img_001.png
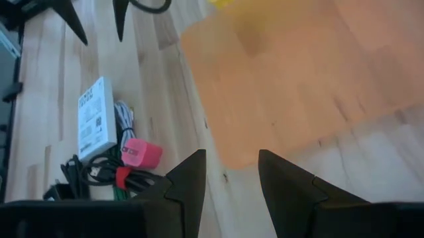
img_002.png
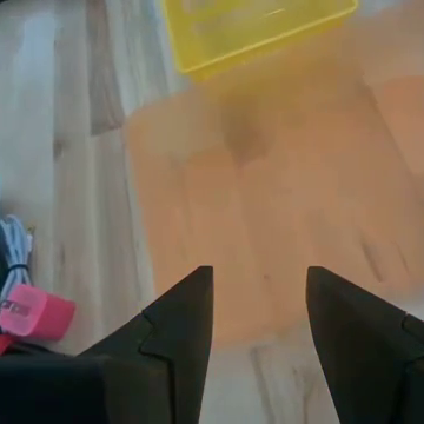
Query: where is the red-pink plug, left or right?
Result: left
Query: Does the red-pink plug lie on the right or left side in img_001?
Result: left
